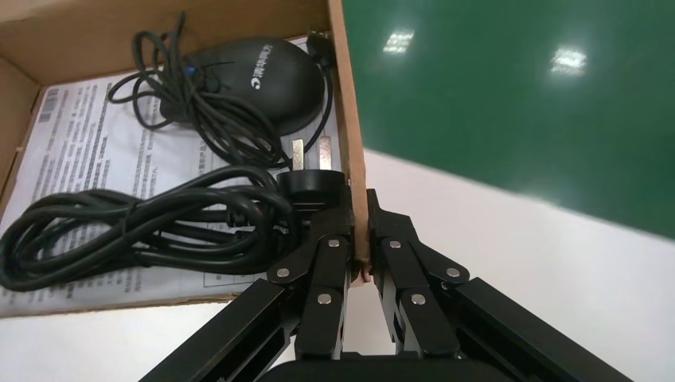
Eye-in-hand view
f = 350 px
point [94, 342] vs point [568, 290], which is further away Out of point [94, 342] and point [568, 290], the one further from the camera is point [94, 342].
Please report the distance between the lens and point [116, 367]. Looking through the camera, point [116, 367] is about 38.3 centimeters away.
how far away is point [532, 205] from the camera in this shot The z-distance from the camera to point [532, 205] is 34.9 centimeters.
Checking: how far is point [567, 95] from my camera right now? Relative to the camera, point [567, 95] sits at a depth of 38.4 centimeters.
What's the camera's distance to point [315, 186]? Relative to the camera, point [315, 186] sits at a depth of 16.1 centimeters.
